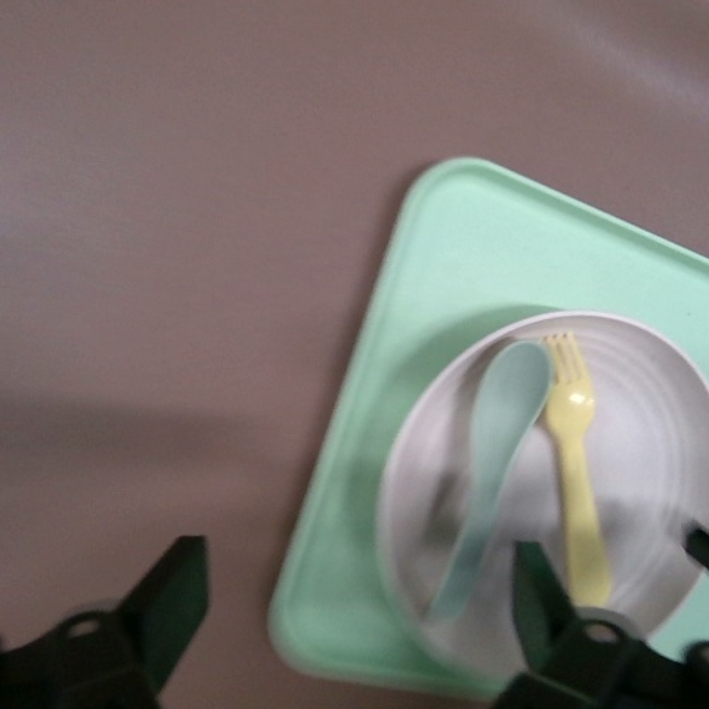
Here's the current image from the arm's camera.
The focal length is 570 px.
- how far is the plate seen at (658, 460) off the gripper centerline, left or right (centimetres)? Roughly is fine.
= right by 15
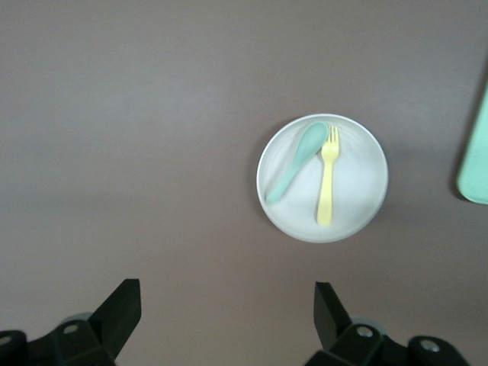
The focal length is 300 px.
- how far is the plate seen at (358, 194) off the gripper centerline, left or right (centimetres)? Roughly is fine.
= right by 18
